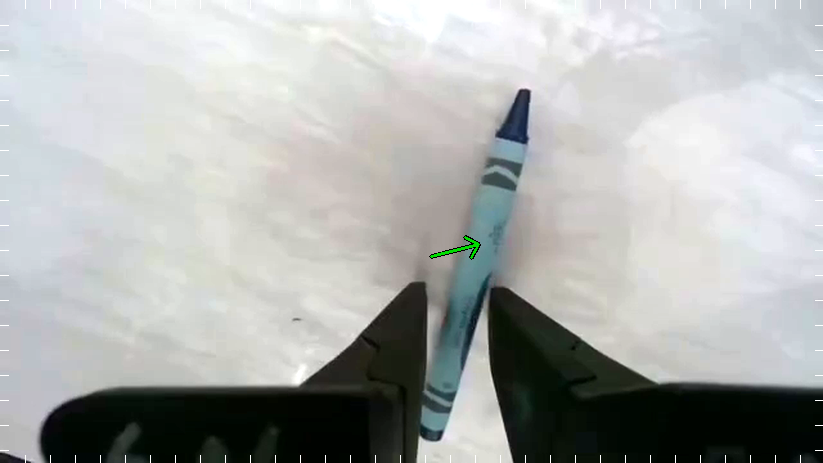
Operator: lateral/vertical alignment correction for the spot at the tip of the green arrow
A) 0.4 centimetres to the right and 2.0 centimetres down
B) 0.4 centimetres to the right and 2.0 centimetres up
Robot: B
